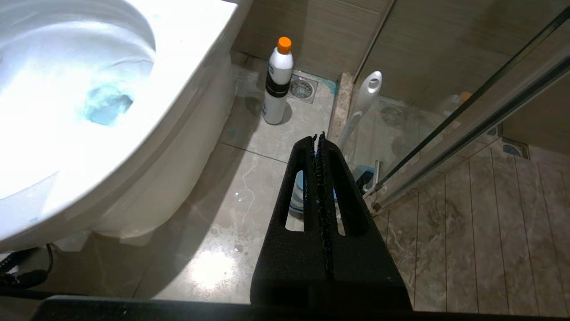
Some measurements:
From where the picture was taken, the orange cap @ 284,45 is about 65 centimeters away.
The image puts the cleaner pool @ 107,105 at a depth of 57 centimeters.
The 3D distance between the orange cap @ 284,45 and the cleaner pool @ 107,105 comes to 40 centimeters.
